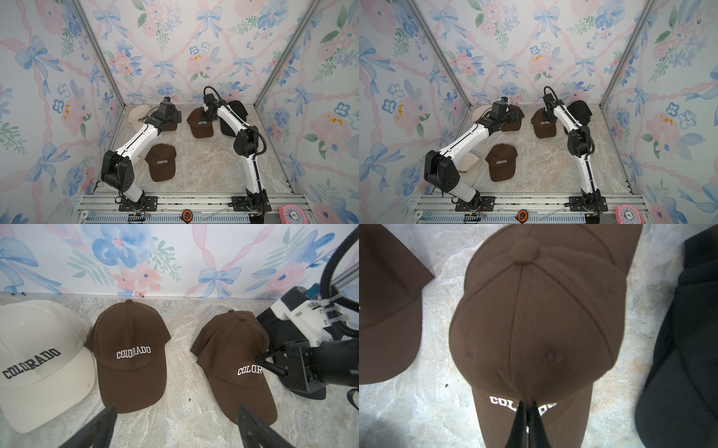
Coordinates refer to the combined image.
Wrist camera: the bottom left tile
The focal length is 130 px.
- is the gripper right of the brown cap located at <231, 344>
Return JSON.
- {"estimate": false}
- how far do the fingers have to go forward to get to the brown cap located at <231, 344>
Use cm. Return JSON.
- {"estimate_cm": 18.7}
